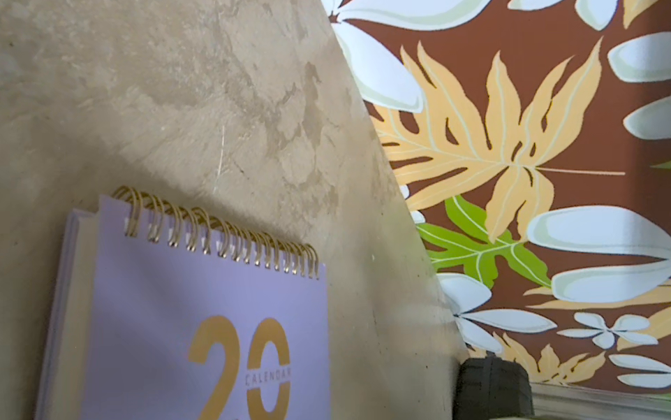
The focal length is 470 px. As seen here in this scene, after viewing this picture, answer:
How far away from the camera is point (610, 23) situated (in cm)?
35.6

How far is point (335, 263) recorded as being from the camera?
28.8 cm

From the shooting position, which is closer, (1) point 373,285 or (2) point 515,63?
(1) point 373,285

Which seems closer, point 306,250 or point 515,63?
point 306,250

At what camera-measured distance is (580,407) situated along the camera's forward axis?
87.2 cm

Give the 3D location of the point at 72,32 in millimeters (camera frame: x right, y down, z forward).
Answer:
(-71, -44, 110)

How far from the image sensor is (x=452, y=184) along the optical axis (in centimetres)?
51.5

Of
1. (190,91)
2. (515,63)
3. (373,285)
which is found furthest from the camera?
(515,63)

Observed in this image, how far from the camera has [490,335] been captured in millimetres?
784

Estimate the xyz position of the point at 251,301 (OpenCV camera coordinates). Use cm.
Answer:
(-3.2, 3.0, 17.2)

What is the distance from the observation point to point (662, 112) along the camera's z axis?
415 millimetres

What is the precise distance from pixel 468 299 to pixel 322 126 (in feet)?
1.573

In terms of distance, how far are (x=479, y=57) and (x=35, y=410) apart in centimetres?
36.9

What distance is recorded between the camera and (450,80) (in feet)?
1.339

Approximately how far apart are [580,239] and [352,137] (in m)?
0.324

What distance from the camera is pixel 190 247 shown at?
141 millimetres

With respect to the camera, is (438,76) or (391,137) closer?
(438,76)

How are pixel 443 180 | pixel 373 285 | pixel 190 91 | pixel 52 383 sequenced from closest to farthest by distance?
pixel 52 383
pixel 190 91
pixel 373 285
pixel 443 180

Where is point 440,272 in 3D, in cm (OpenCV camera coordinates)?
(12.0, 6.9, 66.4)

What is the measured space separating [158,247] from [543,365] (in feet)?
2.642

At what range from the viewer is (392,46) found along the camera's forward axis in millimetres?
383

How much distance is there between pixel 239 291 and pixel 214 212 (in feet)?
0.092

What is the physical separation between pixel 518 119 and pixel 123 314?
1.283ft
